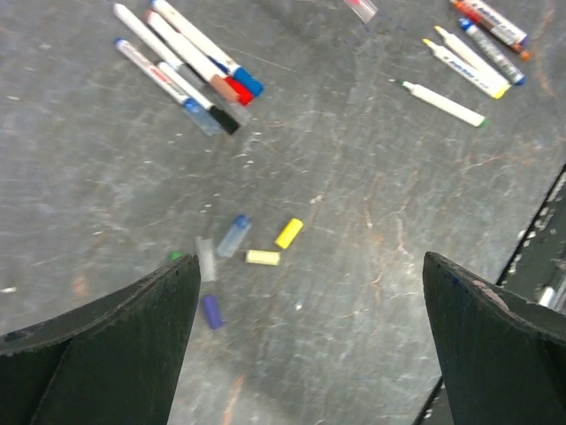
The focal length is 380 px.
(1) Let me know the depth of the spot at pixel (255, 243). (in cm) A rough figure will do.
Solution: The camera is 38 cm from the spot at pixel (255, 243).
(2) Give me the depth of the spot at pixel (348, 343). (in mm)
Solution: I'd estimate 372 mm.
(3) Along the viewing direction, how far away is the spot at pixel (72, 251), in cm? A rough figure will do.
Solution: Maybe 36 cm.
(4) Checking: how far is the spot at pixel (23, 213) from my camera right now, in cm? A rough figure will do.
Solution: About 36 cm from the camera.
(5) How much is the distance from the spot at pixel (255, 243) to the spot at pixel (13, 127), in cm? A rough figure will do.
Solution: Roughly 25 cm in a straight line.
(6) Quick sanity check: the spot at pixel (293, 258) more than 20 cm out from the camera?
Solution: yes
